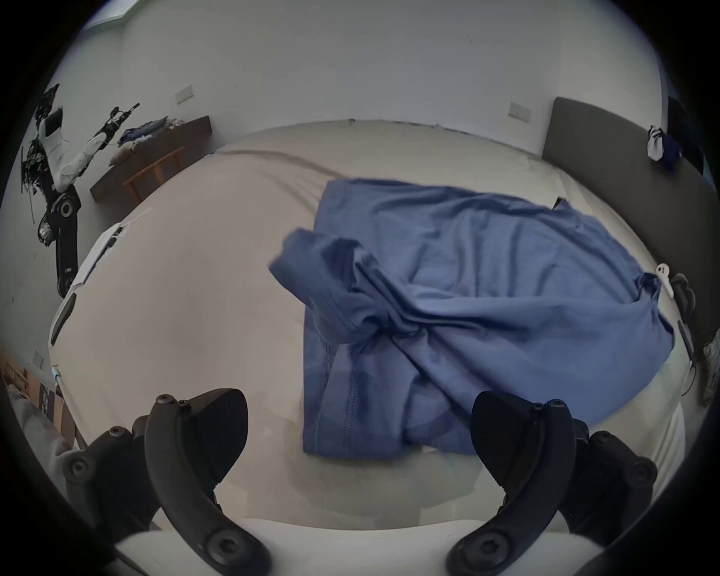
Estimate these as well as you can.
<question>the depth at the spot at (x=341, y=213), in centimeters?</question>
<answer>About 23.7 cm.</answer>
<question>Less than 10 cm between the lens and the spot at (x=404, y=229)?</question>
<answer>No.</answer>
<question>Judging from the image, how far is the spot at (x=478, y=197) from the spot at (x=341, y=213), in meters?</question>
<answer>About 0.195 m.</answer>
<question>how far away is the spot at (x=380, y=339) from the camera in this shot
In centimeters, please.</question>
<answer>About 13.6 cm.</answer>
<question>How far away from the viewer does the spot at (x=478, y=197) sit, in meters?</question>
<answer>About 0.254 m.</answer>
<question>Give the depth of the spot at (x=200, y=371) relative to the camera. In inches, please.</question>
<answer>About 5.0 in.</answer>
